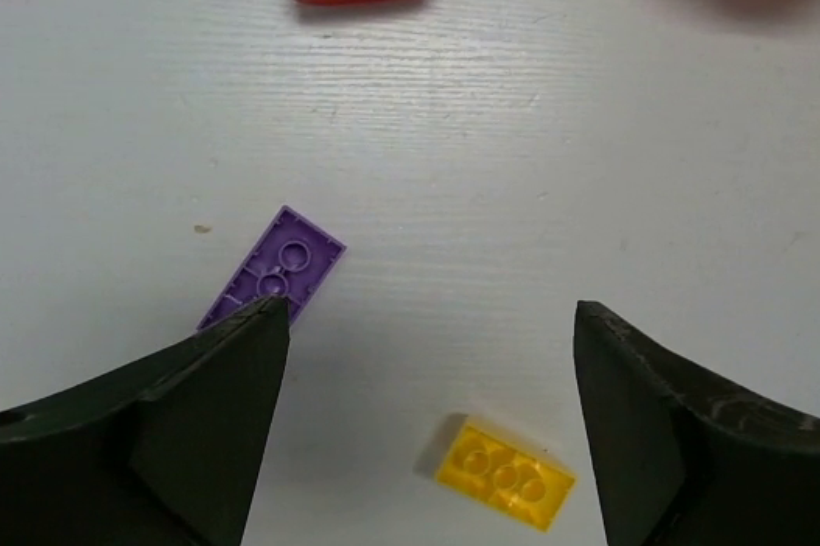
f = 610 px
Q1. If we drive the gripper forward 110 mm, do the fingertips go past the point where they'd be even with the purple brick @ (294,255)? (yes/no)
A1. Yes.

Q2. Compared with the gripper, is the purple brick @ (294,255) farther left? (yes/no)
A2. Yes.

